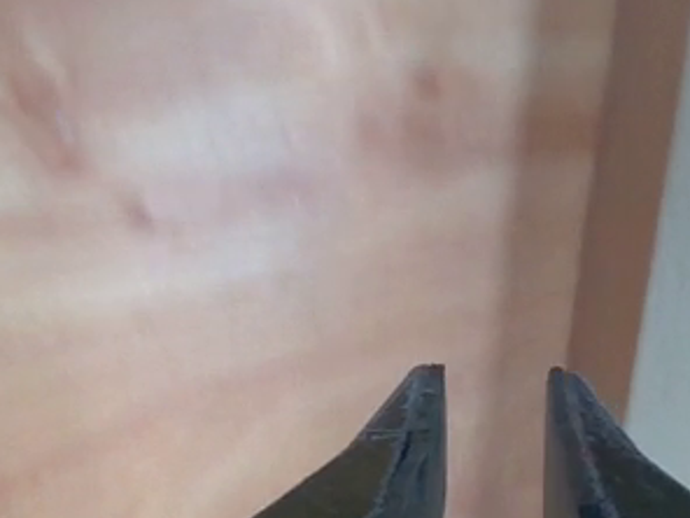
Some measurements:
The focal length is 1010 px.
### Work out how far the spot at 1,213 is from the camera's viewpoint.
About 0.262 m from the camera.

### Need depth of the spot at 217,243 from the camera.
Around 0.262 m.

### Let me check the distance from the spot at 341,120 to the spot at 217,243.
0.044 m or so.

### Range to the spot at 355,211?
About 0.257 m from the camera.

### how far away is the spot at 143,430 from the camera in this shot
It's roughly 0.278 m from the lens.

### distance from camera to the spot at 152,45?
Roughly 0.248 m.

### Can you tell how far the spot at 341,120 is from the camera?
About 0.251 m.

